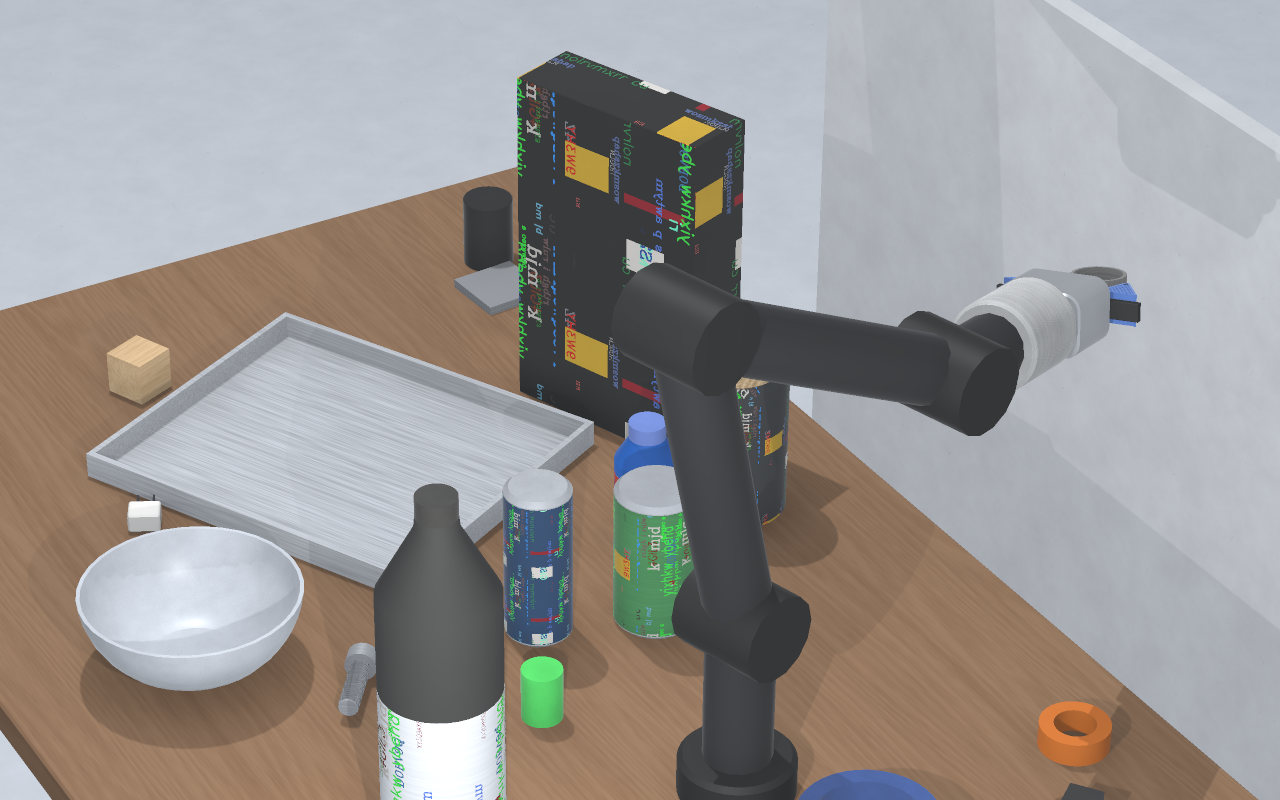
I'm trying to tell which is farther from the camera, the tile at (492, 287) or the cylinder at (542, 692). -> the tile
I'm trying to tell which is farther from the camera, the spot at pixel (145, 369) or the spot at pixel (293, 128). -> the spot at pixel (293, 128)
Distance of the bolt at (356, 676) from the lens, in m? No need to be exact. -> 2.8 m
